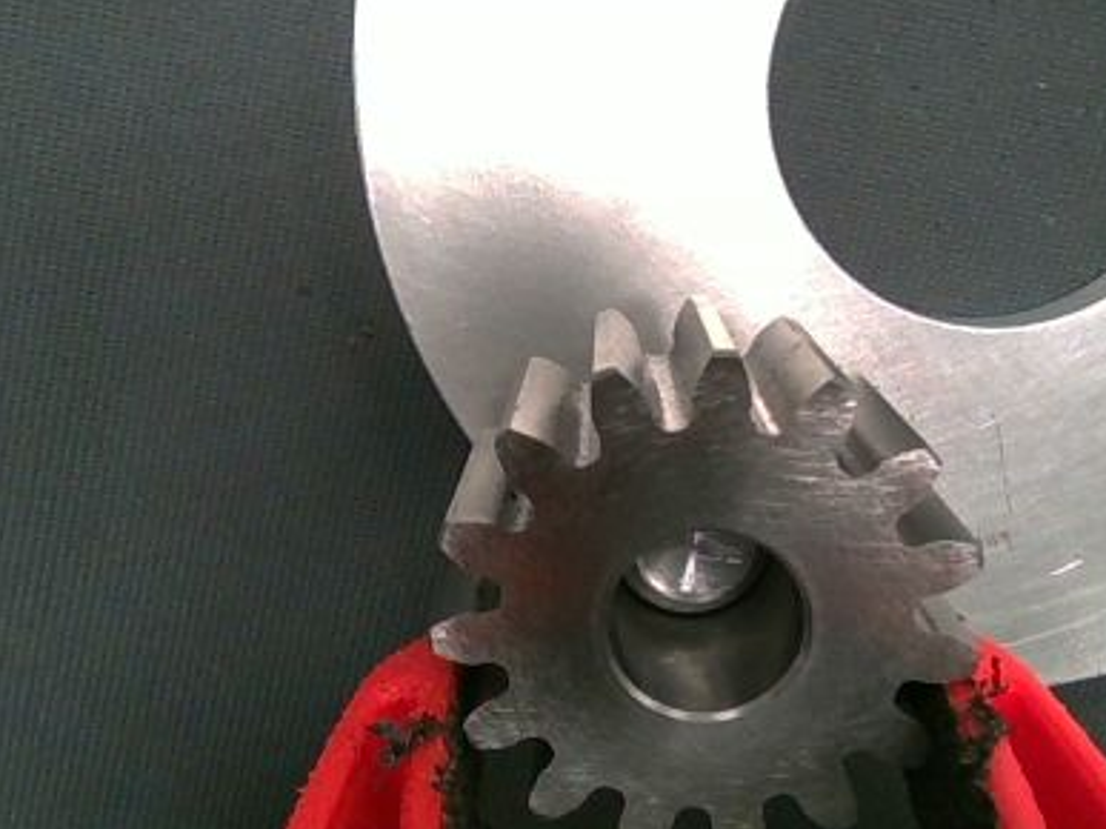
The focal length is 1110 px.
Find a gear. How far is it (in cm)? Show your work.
Pixel: (718, 710)
Endpoints: (574, 806), (836, 370)
Size in pixels = sqrt((836 - 574)^2 + (806 - 370)^2) = 509 px
Physical size: about 3.9 cm
Depth = focal length * physical size / size in pixels = 1110 * 3.9 / 509 = 8.5 cm
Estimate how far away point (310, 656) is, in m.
0.137
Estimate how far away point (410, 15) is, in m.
0.113
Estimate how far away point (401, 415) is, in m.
0.130
